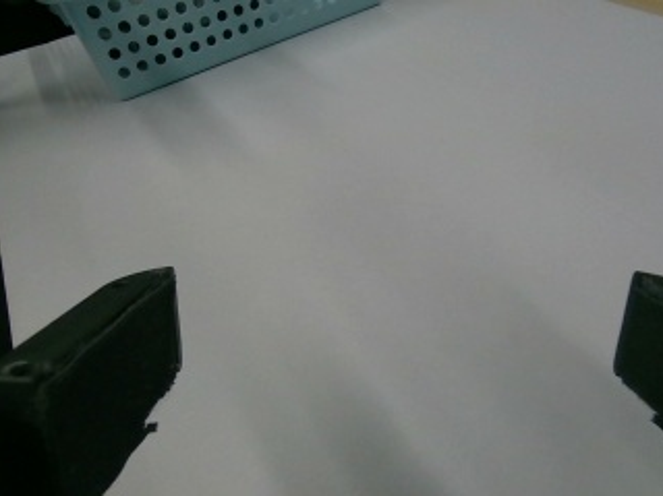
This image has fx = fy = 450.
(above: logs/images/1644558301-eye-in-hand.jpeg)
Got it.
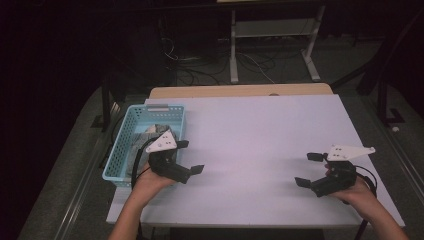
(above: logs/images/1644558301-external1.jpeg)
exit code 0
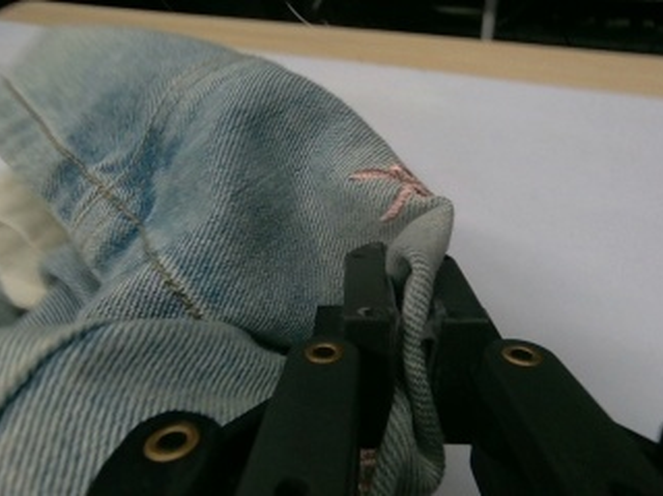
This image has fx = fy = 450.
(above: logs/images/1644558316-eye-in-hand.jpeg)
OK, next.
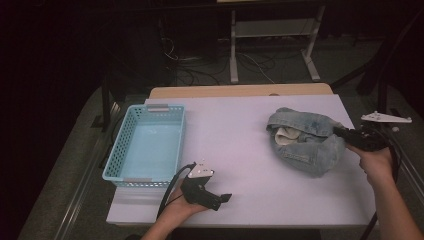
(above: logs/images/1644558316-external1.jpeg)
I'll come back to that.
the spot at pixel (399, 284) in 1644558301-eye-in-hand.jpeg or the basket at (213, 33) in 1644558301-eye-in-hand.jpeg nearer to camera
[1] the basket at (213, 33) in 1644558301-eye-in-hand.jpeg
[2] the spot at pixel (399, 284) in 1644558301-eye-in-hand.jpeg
2
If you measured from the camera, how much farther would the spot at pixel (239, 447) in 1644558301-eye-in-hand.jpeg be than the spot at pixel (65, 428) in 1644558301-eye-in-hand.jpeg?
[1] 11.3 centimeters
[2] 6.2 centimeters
1
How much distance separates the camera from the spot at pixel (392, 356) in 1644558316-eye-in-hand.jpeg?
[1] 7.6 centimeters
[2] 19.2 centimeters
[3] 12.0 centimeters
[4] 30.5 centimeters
1
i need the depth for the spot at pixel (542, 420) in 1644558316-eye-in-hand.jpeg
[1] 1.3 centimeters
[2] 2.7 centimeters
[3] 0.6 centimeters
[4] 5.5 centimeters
4
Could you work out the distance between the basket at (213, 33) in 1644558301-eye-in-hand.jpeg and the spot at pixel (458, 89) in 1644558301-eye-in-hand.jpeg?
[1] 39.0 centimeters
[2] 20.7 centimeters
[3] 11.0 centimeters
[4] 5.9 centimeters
2
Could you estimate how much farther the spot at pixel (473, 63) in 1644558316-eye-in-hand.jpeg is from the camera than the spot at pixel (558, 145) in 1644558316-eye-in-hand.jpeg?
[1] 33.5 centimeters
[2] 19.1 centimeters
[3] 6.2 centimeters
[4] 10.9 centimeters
4
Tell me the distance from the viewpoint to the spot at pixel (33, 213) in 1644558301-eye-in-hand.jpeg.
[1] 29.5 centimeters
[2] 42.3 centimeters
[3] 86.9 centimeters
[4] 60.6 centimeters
1
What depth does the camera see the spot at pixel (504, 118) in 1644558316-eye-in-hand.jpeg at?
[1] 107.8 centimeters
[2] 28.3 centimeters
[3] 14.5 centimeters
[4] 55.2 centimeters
2
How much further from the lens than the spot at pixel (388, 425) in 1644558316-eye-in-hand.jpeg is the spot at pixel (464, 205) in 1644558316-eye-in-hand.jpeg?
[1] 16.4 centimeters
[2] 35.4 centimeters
1
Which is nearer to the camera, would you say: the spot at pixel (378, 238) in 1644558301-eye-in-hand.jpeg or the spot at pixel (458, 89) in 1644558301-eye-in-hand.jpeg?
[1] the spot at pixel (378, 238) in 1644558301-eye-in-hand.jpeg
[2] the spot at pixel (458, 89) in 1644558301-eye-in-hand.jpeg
1
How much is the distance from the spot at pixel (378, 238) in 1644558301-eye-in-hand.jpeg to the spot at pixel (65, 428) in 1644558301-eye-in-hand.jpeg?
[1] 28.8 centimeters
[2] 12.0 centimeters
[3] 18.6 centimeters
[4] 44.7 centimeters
3
